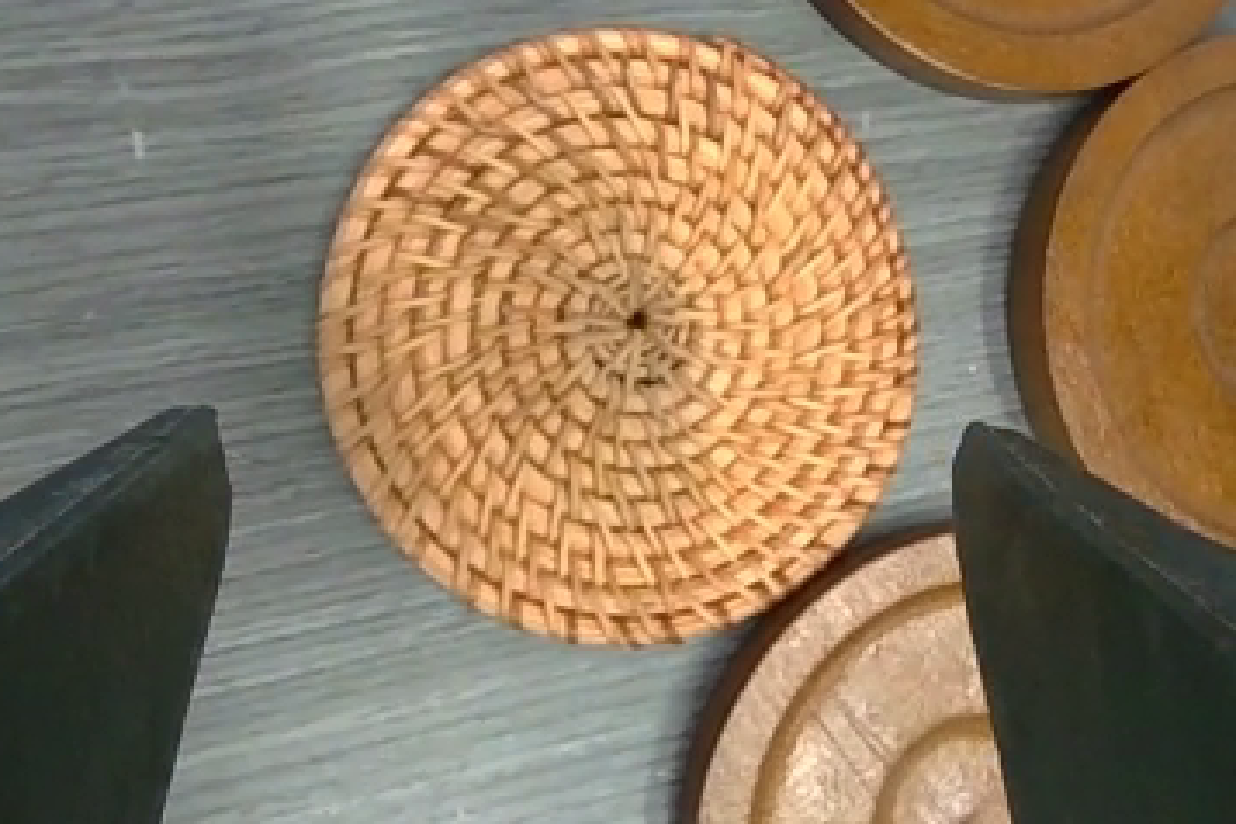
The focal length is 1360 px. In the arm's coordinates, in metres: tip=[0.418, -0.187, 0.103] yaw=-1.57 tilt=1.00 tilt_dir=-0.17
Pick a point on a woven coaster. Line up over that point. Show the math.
Woven coaster: pixel (614, 337)
Going straight down, the gripper lands at: (469, 435)
Gap right in the picture: about 0.024 m
Gap up in the picture: about 0.017 m
Picture right, in the arm's axes = (cos(yaw), sin(yaw)) = (cos(-1.57), sin(-1.57)) = (0.001, -1.000)
Picture up, in the arm's axes = (-sin(yaw), cos(yaw)) = (1.000, 0.001)
Move = gap right * picture right + gap up * picture up = 0.024 * (0.001, -1.000) + 0.017 * (1.000, 0.001) = (0.017, -0.024) m
New position = tip + move = (0.418, -0.187) + (0.017, -0.024) = (0.435, -0.211) m
Distance to move = sqrt(0.017^2 + (-0.024)^2) = 0.029 m
Lined up already (within 0.02 m)? 0.029 >= 0.02, so no
